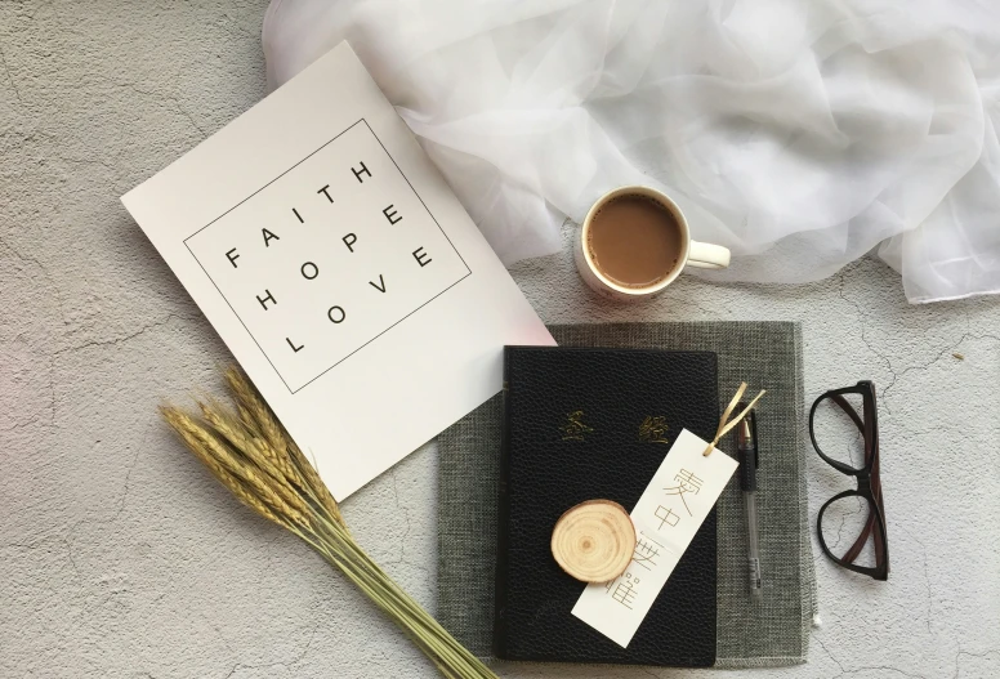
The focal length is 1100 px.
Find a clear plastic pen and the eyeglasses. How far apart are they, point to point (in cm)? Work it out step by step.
Clear plastic pen: pixel (750, 499), depth ≈ 81.1 cm
Eyeglasses: pixel (864, 481), depth ≈ 82.3 cm
Offset across the image ≈ 8.9 cm
Depth offset = 82.3 - 81.1 = 1.2 cm
Straight-line distance = sqrt(offset across the image^2 + depth offset^2) = sqrt(8.9^2 + 1.2^2) = 9.0 cm
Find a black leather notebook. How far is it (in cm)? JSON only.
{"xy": [594, 460], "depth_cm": 79.6}
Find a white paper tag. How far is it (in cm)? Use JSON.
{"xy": [657, 535], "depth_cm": 79.5}
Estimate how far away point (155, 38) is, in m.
0.827
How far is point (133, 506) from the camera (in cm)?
81.8
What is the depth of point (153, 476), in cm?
81.9
